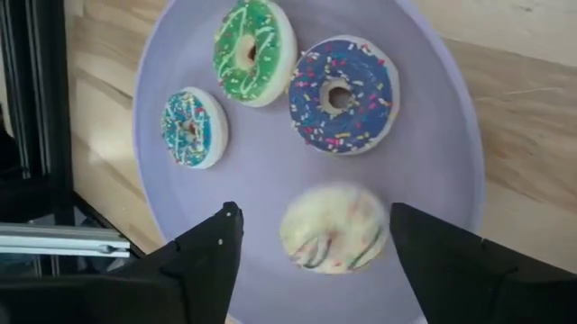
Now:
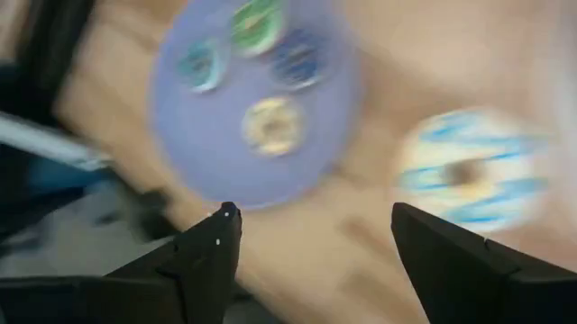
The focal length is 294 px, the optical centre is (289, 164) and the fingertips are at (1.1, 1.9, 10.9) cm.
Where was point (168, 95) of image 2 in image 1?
[163, 180]
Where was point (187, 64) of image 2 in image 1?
[173, 135]
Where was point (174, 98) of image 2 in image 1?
[171, 182]
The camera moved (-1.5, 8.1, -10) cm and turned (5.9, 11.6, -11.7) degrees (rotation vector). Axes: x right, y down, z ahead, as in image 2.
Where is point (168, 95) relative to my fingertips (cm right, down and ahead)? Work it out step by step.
Match in image 1: (163, 180)
Lens distortion: small
Corrected for the turn = (163, 180) rotated by (-5.9, -11.6, 11.7) degrees = (80, 178)
Disparity in x = 80 - 168 = -88 px
Pixels from centre = 80 - 289 = -209 px
Depth = (focal length · move right - pixels from centre · move ahead) / disparity = (294 · (-1.5) - (-209) · (-10)) / (-88) = (-441 - 2090) / (-88) = -2531 / (-88) = 28.8 cm
Right of the camera = (x - centre x) · depth / focal length = (168 - 289) · 28.8 / 294 = -11.9 cm
Down from the camera = (y - centre y) · depth / focal length = (95 - 164) · 28.8 / 294 = -6.8 cm
From the fingertips = (right, down, depth) - fingertips = (-11.9, -6.8, 28.8) - (1.1, 1.9, 10.9) = (-13.0, -8.7, 17.9) cm
Between the fingers? no
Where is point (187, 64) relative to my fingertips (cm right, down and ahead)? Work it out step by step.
Match in image 1: (173, 135)
Lens distortion: small
Corrected for the turn = (173, 135) rotated by (-5.9, -11.6, 11.7) degrees = (105, 132)
Disparity in x = 105 - 187 = -82 px
Pixels from centre = 105 - 289 = -184 px
Depth = (focal length · move right - pixels from centre · move ahead) / disparity = (294 · (-1.5) - (-184) · (-10)) / (-82) = (-441 - 1840) / (-82) = -2281 / (-82) = 27.8 cm
Right of the camera = (x - centre x) · depth / focal length = (187 - 289) · 27.8 / 294 = -9.6 cm
Down from the camera = (y - centre y) · depth / focal length = (64 - 164) · 27.8 / 294 = -9.5 cm
From the fingertips = (right, down, depth) - fingertips = (-9.6, -9.5, 27.8) - (1.1, 1.9, 10.9) = (-10.7, -11.4, 16.9) cm
Between the fingers? no
